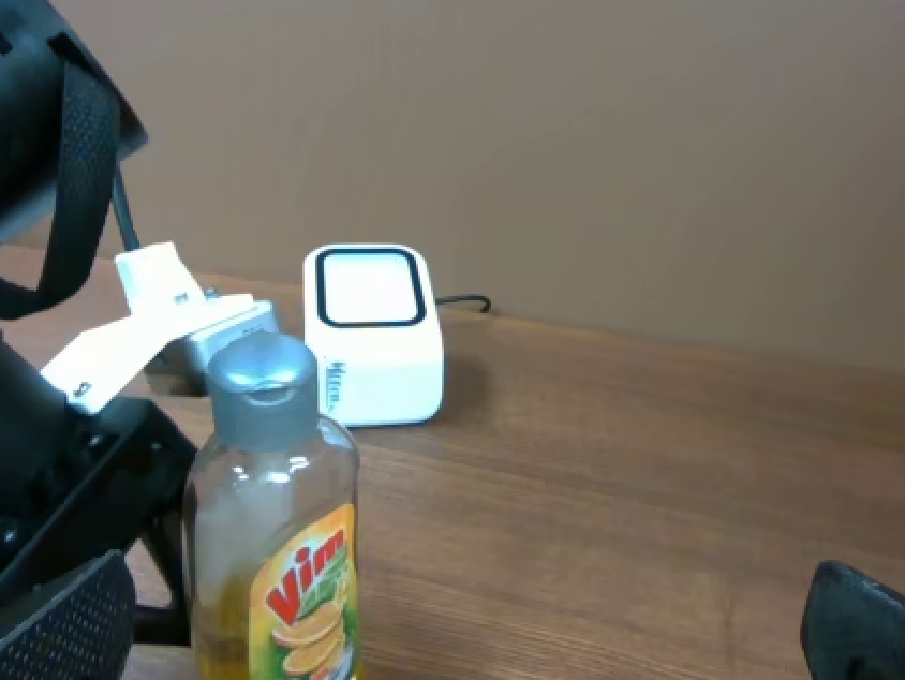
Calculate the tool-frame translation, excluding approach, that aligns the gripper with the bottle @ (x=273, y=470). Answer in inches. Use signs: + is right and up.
(-2.2, -1.6)
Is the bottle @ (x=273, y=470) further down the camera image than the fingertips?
no
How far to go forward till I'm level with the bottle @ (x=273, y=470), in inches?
3.4
